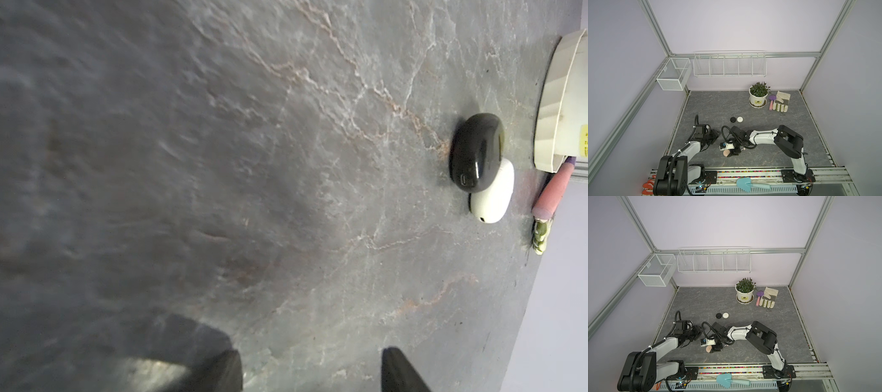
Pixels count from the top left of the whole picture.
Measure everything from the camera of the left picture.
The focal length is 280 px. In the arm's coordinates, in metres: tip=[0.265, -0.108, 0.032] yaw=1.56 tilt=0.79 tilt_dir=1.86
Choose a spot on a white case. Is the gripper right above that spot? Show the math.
White case: pixel (493, 196)
Going straight down, the gripper lands at: (270, 338)
Offset right in the image: about 0.197 m
Offset up in the image: about 0.023 m
Image right, in the arm's axes = (cos(yaw), sin(yaw)) = (cos(1.56), sin(1.56)) = (0.011, 1.000)
Image up, in the arm's axes = (-sin(yaw), cos(yaw)) = (-1.000, 0.011)
Move = offset right * image right + offset up * image up = 0.197 * (0.011, 1.000) + 0.023 * (-1.000, 0.011) = (-0.021, 0.197) m
Goal = tip + move = (0.265, -0.108) + (-0.021, 0.197) = (0.244, 0.089) m
Length of the move = sqrt((-0.021)^2 + 0.197^2) = 0.198 m
Lined up (within 0.02 m)? 0.198 >= 0.02, so no
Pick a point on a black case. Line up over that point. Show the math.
Black case: pixel (475, 151)
Going straight down, the gripper lands at: (270, 338)
Offset right in the image: about 0.145 m
Offset up in the image: about 0.059 m
Image right, in the arm's axes = (cos(yaw), sin(yaw)) = (cos(1.56), sin(1.56)) = (0.011, 1.000)
Image up, in the arm's axes = (-sin(yaw), cos(yaw)) = (-1.000, 0.011)
Move = offset right * image right + offset up * image up = 0.145 * (0.011, 1.000) + 0.059 * (-1.000, 0.011) = (-0.057, 0.146) m
Goal = tip + move = (0.265, -0.108) + (-0.057, 0.146) = (0.208, 0.038) m
Length of the move = sqrt((-0.057)^2 + 0.146^2) = 0.157 m
Lined up before the move (within 0.02 m)? 0.157 >= 0.02, so no
